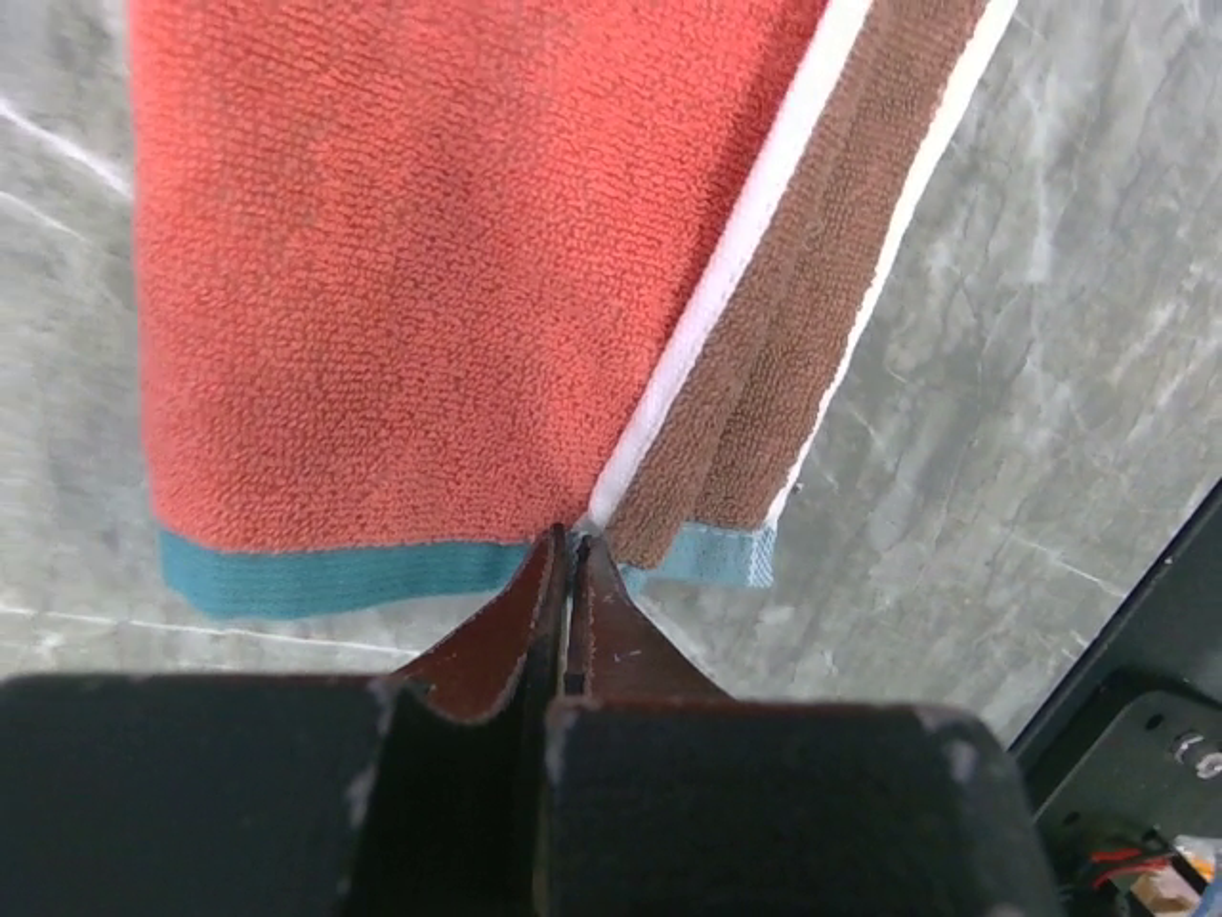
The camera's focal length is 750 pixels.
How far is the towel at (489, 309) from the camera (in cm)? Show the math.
Physical span ~ 13.0 cm
Endpoints: (140, 309), (871, 309)
Span in pixels = 871 - 140 = 731 px
Depth = focal length * physical span / span in pixels = 750 * 13.0 / 731 = 13.3 cm
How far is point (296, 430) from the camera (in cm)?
12.6
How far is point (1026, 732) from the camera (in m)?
0.23
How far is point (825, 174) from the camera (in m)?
0.13
